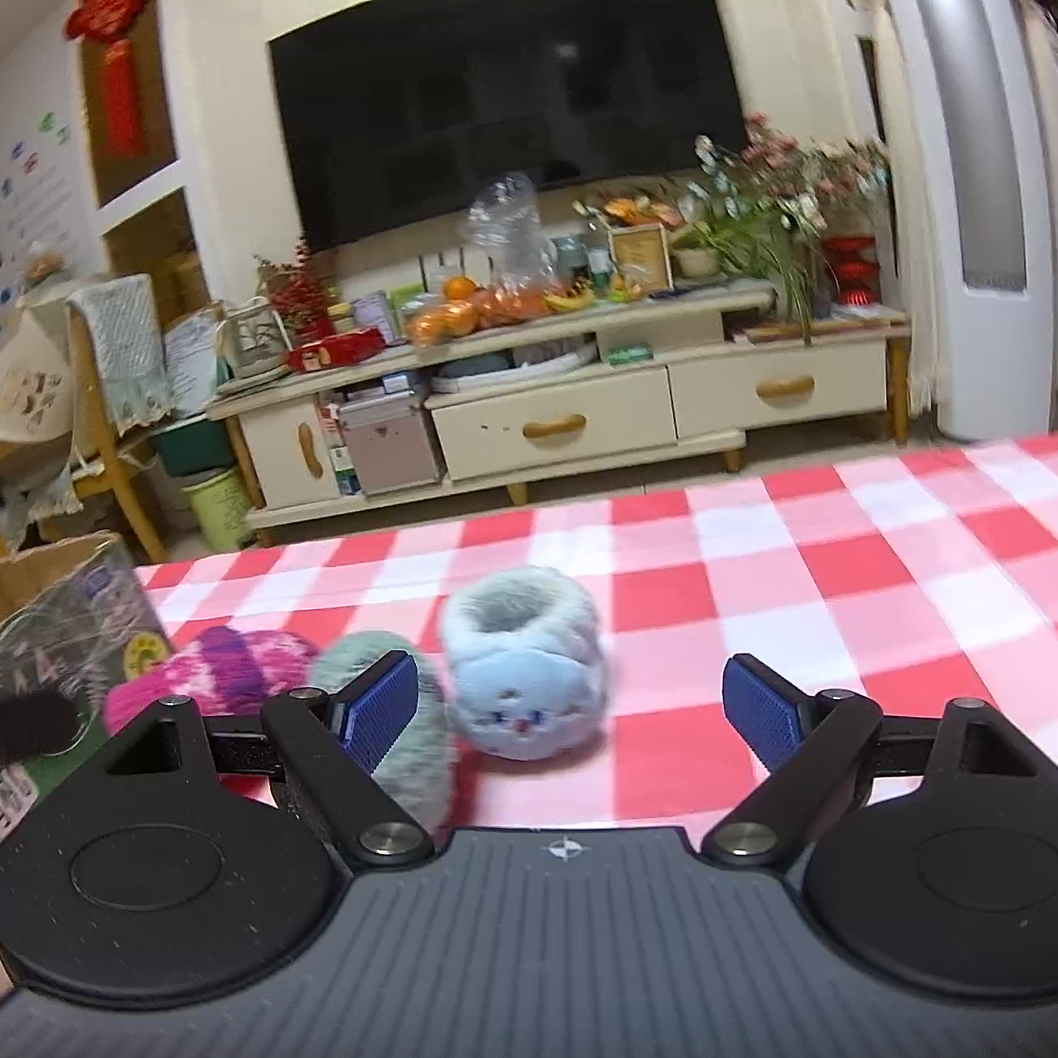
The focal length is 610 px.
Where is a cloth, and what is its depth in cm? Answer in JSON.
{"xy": [850, 586], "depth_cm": 28.9}
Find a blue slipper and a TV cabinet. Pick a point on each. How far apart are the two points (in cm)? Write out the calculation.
Blue slipper: pixel (525, 692), depth ~ 20.6 cm
TV cabinet: pixel (574, 407), depth ~ 128.8 cm
Difference across the image ~ 29.3 cm
Depth difference = 128.8 - 20.6 = 108.2 cm
Straight-line distance = sqrt(difference across the image**2 + depth difference**2) = sqrt(29.3**2 + 108.2**2) = 112.1 cm
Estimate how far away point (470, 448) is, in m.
1.328
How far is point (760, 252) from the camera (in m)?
1.255
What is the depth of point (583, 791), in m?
0.213
